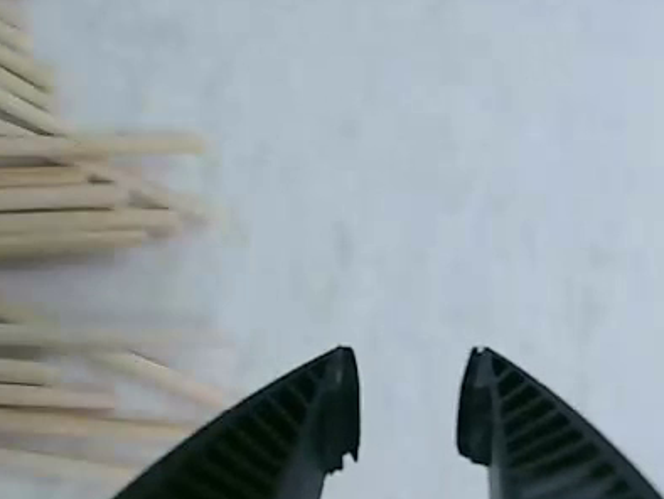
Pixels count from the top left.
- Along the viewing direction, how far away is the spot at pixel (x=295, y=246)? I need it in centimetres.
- roughly 22.7 centimetres
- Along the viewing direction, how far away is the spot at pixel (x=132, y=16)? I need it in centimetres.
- roughly 23.2 centimetres
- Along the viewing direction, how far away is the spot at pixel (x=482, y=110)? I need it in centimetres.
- roughly 25.8 centimetres
